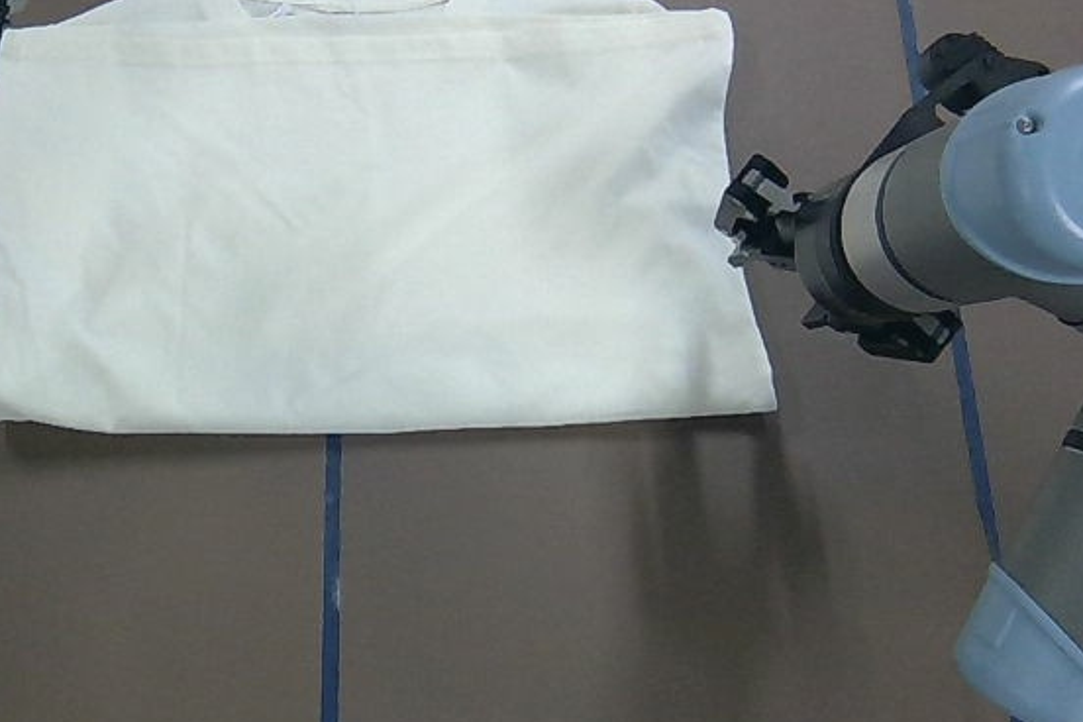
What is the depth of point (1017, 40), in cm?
95.4
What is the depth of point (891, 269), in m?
0.585
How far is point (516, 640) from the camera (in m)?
0.800
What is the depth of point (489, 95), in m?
0.931
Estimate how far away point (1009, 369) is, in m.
0.865
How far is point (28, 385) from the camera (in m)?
0.815
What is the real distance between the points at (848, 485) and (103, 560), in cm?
45.7
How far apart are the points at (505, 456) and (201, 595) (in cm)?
20.4
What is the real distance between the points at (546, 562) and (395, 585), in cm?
9.2
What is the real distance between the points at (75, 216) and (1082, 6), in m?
0.717
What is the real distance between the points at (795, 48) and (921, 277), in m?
0.427
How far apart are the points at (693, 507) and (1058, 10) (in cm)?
46.6
